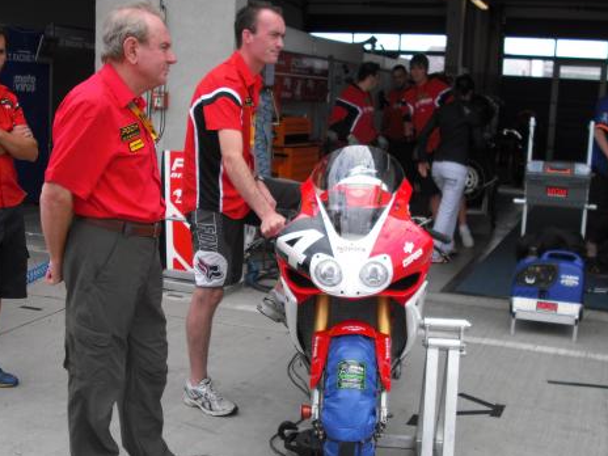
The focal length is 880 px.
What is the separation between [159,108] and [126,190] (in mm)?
3943

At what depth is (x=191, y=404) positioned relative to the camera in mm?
4399

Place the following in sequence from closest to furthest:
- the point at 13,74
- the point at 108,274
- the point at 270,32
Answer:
the point at 108,274, the point at 270,32, the point at 13,74

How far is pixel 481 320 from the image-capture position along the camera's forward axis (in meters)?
6.35

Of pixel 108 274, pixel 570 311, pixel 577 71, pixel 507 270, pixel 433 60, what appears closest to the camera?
pixel 108 274

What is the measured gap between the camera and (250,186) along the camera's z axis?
3895 mm

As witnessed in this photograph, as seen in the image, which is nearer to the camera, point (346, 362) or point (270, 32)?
point (346, 362)

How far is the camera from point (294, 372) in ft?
16.2

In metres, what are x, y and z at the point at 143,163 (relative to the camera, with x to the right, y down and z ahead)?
(-0.59, -0.24, 3.22)

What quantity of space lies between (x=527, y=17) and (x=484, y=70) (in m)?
2.99

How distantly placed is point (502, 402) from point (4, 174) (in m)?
2.85

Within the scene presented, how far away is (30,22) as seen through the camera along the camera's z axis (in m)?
16.0

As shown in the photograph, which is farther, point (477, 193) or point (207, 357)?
point (477, 193)

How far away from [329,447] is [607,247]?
282 inches

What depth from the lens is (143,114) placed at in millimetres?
3288

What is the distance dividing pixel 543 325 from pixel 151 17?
4.15 meters

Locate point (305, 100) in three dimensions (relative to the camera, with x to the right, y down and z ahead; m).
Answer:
(0.02, -1.53, 10.59)

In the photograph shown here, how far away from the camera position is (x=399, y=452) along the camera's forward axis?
398cm

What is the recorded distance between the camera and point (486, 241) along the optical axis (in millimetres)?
9959

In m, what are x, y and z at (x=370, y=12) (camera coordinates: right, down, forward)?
(1.88, -6.11, 25.04)

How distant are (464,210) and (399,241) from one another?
6.73 metres

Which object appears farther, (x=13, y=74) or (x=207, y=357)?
(x=13, y=74)

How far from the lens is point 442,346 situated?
11.5ft
